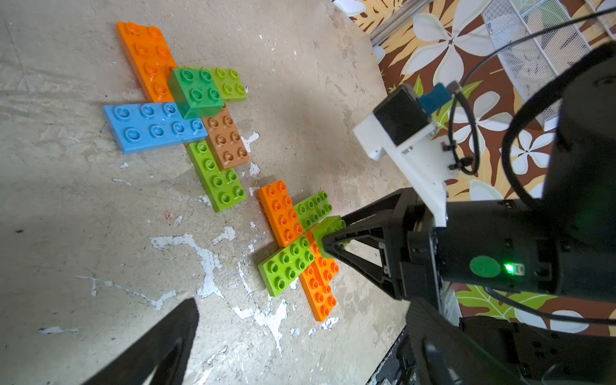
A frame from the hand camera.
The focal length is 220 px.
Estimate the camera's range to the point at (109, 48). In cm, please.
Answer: 17.6 cm
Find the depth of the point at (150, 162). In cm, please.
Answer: 17.6 cm
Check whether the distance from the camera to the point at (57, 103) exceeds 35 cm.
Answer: No
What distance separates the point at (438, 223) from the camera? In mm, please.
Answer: 147 mm
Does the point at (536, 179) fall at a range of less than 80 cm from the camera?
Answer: Yes
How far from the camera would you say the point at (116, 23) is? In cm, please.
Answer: 18.4 cm
